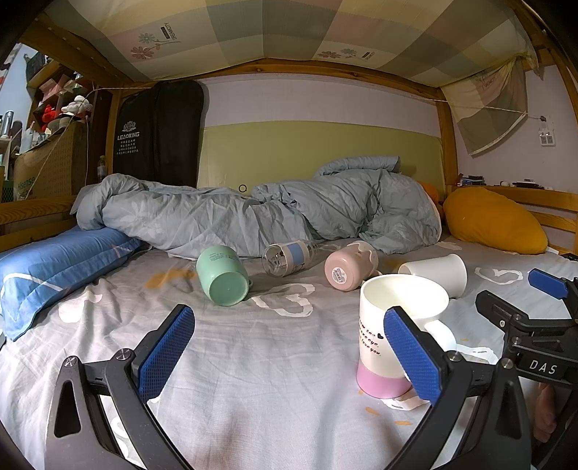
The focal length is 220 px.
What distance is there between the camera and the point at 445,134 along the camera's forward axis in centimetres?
107.8

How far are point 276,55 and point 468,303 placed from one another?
118.9 cm

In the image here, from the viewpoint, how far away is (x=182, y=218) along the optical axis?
60.1cm

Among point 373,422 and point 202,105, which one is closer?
point 373,422

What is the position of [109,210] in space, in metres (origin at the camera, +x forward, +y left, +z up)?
(0.537, 0.563, 0.081)

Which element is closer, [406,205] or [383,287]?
[383,287]

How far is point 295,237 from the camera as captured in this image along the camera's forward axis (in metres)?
0.68

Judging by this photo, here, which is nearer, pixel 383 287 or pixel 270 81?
pixel 383 287

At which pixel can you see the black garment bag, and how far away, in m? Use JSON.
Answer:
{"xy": [157, 133], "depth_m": 0.885}

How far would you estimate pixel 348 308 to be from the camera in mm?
340

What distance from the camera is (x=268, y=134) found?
1.03 meters

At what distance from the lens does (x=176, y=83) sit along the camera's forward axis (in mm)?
845

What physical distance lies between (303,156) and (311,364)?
100.4 centimetres

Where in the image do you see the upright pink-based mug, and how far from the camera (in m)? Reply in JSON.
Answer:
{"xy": [375, 326], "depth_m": 0.144}

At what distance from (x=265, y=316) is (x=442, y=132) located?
1.52 m

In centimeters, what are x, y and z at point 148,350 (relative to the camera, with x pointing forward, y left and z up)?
(6.5, 5.4, -4.4)

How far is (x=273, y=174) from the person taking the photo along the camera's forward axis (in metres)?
1.06

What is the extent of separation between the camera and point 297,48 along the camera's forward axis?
29.41 inches

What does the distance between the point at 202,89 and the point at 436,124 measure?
142.0 cm
